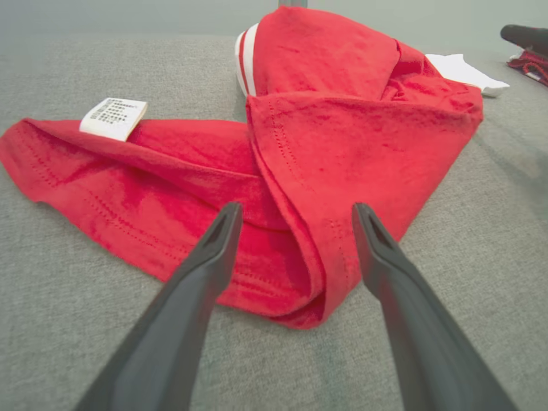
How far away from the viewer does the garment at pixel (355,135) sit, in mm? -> I'd say 173 millimetres.
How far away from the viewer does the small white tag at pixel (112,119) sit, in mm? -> I'd say 155 millimetres.
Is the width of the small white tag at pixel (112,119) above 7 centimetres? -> no
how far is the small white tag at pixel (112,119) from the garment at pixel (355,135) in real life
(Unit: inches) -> Just about 5.6 inches.
